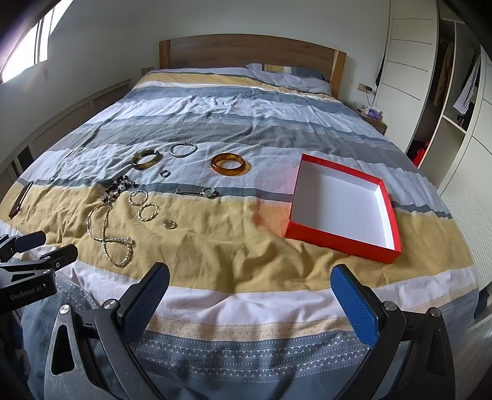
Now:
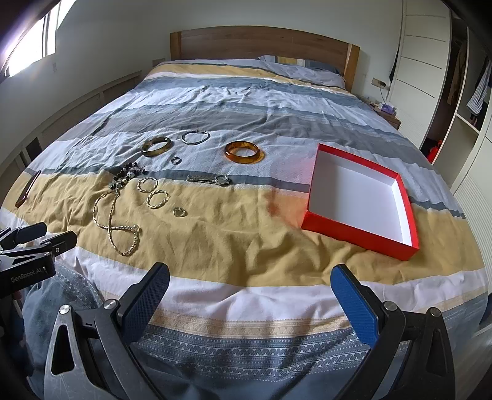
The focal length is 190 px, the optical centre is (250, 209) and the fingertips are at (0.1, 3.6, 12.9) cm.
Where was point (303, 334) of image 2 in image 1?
[289, 337]
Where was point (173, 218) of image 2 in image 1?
[164, 230]
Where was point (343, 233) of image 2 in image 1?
[325, 240]
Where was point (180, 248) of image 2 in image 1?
[171, 259]
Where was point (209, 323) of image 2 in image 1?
[201, 328]
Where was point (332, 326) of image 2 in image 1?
[317, 328]
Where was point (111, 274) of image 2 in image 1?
[107, 285]
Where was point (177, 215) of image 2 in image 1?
[167, 228]
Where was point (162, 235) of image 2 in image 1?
[153, 246]
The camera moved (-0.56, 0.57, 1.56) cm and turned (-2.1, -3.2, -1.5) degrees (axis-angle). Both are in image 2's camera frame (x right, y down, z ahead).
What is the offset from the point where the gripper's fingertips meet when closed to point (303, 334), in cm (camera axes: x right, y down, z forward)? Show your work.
Same point in image 1: (289, 337)
Lens distortion: too large to triangulate
Depth by eye ≈ 15.9 cm
Right of the camera ≈ 5.5 cm
Down from the camera ≈ 12.8 cm
From the fingertips = (right, down, depth) - fingertips = (5.5, 12.8, 15.9) - (0.1, 3.6, 12.9) = (5.4, 9.2, 3.0) cm
Would the fingertips close on that exact spot? no
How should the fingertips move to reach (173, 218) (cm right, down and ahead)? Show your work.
Same point in image 1: (164, 230)
Lens distortion: small
Without the rotation = (164, 230) rotated by (2.1, 3.2, 1.5) degrees = (176, 221)
Parallax in x = 176 - 173 = 3 px, too small to triangulate
Depth by eye ≈ 25.5 cm
Right of the camera ≈ -10.8 cm
Down from the camera ≈ 1.2 cm
From the fingertips = (right, down, depth) - fingertips = (-10.8, 1.2, 25.5) - (0.1, 3.6, 12.9) = (-10.9, -2.4, 12.6) cm
Would the fingertips close on that exact spot? no
